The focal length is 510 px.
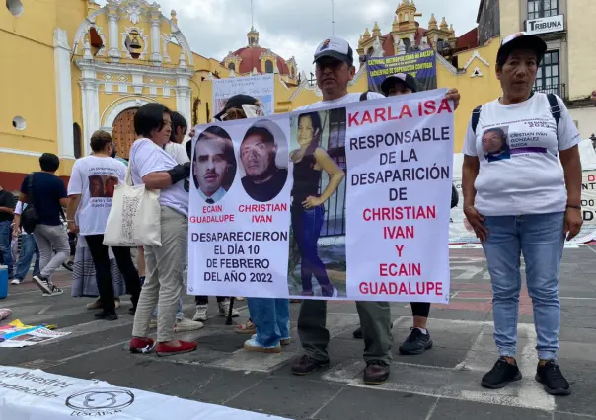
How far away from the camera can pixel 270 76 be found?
10203mm

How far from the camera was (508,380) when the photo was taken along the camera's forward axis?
107 inches

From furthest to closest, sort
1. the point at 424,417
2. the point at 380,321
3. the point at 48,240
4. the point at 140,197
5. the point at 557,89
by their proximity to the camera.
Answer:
the point at 557,89
the point at 48,240
the point at 140,197
the point at 380,321
the point at 424,417

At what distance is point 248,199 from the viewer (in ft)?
10.8

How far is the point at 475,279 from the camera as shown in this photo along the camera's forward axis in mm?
7387

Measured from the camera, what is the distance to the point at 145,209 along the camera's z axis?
3514 millimetres

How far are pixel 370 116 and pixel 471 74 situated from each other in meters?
24.0

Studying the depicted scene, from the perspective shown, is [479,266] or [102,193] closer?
[102,193]

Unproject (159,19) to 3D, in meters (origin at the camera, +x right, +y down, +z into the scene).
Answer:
(-6.48, -8.93, 23.75)

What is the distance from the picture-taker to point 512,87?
2.74m

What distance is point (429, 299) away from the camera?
2652 millimetres

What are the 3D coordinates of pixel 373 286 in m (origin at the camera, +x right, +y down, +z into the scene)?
(0.42, 0.42, 2.81)

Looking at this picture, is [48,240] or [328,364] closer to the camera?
[328,364]

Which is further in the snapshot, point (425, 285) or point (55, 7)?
point (55, 7)

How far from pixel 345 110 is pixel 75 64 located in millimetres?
21850

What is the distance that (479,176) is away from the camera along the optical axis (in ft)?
9.27

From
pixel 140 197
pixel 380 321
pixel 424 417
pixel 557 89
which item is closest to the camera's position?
pixel 424 417

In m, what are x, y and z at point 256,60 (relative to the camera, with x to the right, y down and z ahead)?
(-4.40, -15.70, 53.31)

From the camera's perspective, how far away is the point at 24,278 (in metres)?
9.19

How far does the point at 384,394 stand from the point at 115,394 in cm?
135

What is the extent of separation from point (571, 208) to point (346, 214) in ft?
3.90

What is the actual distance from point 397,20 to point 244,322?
44.0 m

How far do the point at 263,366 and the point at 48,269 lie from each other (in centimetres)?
477
